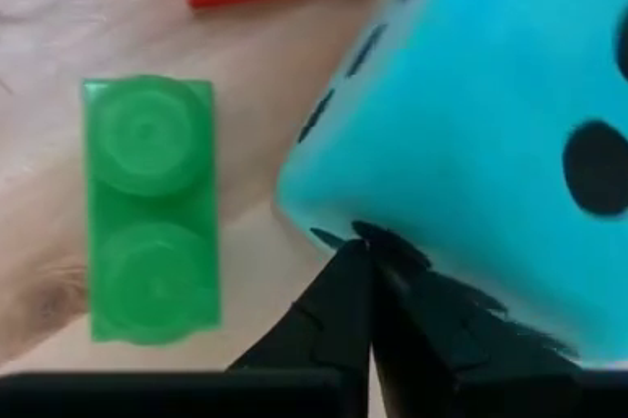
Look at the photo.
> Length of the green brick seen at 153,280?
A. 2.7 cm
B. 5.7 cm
B
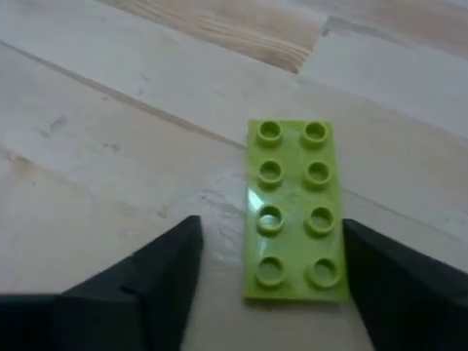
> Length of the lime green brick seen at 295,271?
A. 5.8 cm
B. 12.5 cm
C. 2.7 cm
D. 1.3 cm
A
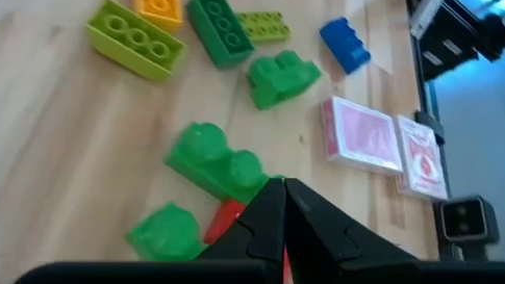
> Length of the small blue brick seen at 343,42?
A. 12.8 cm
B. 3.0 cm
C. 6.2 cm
C
